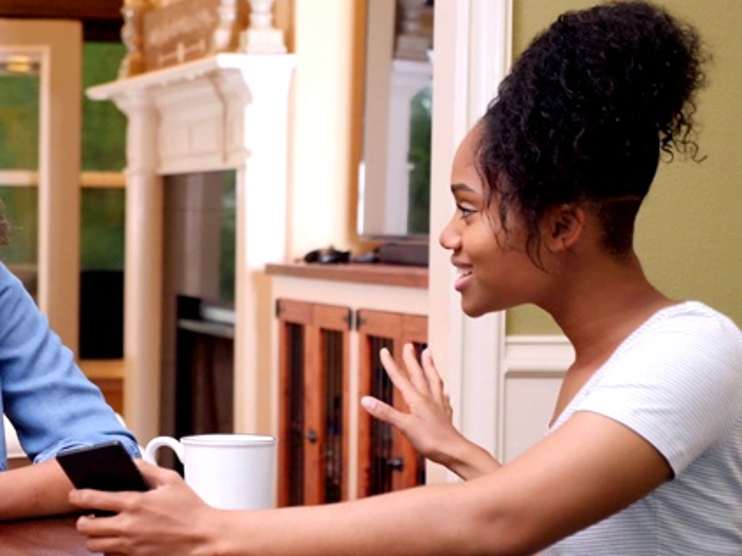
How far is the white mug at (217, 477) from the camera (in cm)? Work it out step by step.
Edges: (142, 457), (276, 457)
Physical size ≈ 12.6 cm
Size in pixels = 276 − 142 = 134 px
Focal length ≈ 2490 px
Distance = focal length × physical size ÷ size in pixels = 2490 × 12.6 ÷ 134 = 234.1 cm
